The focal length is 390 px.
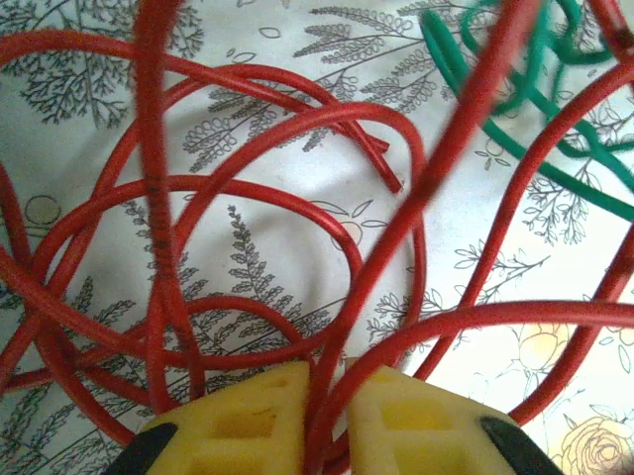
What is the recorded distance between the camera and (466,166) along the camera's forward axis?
4.32 inches

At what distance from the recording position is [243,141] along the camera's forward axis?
99mm

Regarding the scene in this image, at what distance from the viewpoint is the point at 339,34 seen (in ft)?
0.347

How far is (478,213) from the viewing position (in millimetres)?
109

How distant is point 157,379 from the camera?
0.076m

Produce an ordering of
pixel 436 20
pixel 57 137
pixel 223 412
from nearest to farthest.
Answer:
pixel 223 412
pixel 57 137
pixel 436 20

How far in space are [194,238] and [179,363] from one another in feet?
0.097

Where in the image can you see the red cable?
[151,148]

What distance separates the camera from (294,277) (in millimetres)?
99

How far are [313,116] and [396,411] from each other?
0.191 feet

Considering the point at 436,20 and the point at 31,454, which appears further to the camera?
the point at 436,20

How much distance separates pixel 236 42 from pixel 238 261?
0.057 meters

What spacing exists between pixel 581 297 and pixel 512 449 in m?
0.078

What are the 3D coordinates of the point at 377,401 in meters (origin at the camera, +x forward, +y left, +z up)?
(0.070, -0.010, -0.030)

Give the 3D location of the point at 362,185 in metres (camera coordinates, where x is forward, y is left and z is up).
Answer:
(0.104, -0.011, 0.014)

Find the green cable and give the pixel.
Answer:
(555, 176)

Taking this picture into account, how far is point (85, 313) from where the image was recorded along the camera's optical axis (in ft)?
0.293

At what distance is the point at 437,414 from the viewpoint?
0.068 m

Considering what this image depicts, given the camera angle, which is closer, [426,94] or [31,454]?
[31,454]
